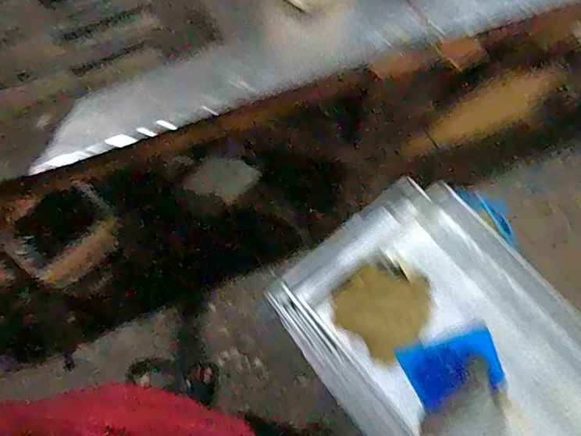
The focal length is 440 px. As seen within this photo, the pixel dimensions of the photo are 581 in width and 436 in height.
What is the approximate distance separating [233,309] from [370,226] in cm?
74.0

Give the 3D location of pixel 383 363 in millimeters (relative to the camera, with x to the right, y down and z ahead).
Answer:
(165, 260, 779)

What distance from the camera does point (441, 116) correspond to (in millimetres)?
1087

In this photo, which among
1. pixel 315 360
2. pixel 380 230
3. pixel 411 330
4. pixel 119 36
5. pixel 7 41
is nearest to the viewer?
pixel 7 41

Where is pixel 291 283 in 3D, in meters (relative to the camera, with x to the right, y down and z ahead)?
(0.002, 0.132, 0.881)

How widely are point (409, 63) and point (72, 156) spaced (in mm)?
660

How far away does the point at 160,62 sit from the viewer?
775 millimetres

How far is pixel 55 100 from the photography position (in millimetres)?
752

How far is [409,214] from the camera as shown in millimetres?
879

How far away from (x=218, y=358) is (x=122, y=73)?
1006 mm

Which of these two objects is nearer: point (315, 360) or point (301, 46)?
point (301, 46)

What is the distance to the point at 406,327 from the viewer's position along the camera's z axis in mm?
805

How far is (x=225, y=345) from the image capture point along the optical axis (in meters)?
1.468

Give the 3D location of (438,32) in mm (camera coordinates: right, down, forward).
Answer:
(290, -364, 857)

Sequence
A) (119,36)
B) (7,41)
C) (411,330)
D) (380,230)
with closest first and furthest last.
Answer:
(7,41) → (119,36) → (411,330) → (380,230)

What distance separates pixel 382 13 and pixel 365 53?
79 mm

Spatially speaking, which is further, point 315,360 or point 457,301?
point 315,360

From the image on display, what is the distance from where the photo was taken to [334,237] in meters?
0.902

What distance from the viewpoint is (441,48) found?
856 millimetres

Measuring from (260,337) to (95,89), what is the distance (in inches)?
38.54

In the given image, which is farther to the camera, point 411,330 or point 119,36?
point 411,330

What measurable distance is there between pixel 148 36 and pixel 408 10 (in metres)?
0.493

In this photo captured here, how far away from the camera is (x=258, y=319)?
1.477 meters
